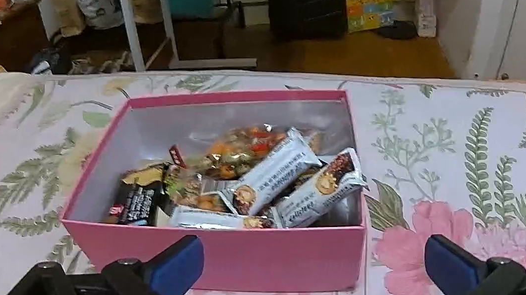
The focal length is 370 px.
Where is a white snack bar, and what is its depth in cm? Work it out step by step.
Pixel: (340, 176)
Opposite edges: (281, 219), (359, 164)
Span in pixels = sqrt((359 - 281)^2 + (219 - 164)^2) = 95 px
Real span ≈ 8.7 cm
Depth = focal length * real span / span in pixels = 370 * 8.7 / 95 = 33.9 cm
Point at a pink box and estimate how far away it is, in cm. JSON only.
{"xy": [312, 259], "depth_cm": 31.6}
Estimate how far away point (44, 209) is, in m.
0.433
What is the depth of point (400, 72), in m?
1.541
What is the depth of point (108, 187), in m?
0.390
